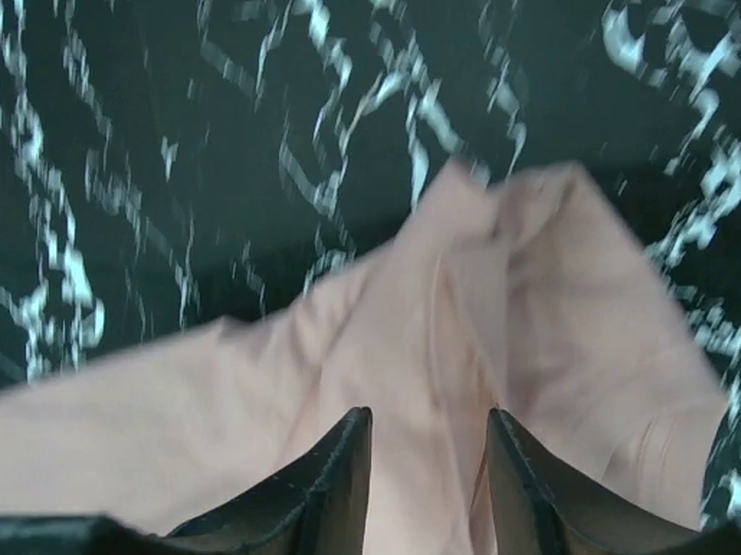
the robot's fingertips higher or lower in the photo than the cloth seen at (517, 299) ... lower
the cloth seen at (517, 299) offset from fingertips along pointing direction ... 0.100m
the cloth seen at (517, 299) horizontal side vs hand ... right
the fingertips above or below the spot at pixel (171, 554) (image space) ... above
